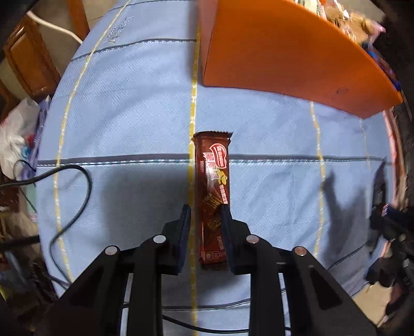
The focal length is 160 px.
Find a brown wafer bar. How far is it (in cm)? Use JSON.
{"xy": [213, 194], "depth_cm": 12.7}
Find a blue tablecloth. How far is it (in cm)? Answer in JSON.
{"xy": [130, 116], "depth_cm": 13.7}
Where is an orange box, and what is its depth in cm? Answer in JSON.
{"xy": [272, 52], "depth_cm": 9.4}
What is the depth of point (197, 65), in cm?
15.3
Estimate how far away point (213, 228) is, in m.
0.123
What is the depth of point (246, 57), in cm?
10.4
